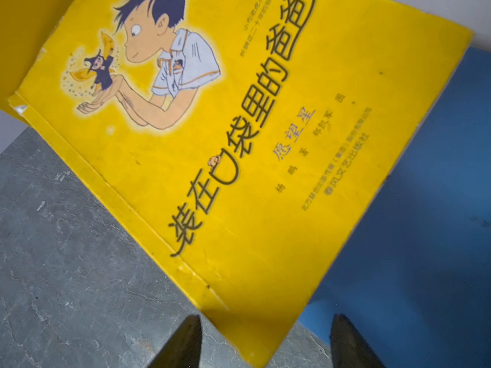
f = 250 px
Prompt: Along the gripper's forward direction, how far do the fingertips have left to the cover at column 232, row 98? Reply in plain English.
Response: Along the gripper's pointing direction, the cover lies ahead of the fingertips by 5.4 cm.

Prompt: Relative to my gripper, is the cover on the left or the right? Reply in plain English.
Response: With the gripper as reference, the cover sits to the left.

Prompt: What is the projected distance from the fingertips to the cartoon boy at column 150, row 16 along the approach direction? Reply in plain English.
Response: The cartoon boy at column 150, row 16 lies ahead of the gripper tips, along the gripper axis, by 9.9 cm.

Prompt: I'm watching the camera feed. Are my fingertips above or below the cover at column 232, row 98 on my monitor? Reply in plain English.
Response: The fingertips appear below the cover at column 232, row 98 in the picture.

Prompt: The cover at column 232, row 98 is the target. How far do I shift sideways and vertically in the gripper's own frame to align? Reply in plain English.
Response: To center the cover at column 232, row 98 on the tool axis, the gripper moves 1.5 cm left and 7.1 cm up.

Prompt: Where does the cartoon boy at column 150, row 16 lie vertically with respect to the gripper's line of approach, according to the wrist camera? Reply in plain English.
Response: In the tool frame, the up-or-down offset from the tool line to the cartoon boy at column 150, row 16 is 10.5 cm up.

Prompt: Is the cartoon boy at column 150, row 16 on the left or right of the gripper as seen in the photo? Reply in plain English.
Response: The side of the gripper that the cartoon boy at column 150, row 16 is on is the left.

